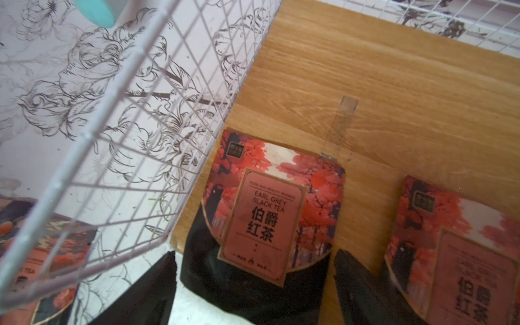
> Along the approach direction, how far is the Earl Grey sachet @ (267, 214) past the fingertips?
2 centimetres
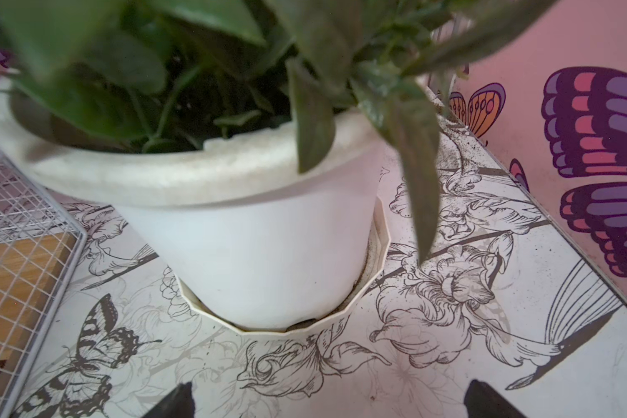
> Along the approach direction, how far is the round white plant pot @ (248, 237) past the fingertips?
3 centimetres
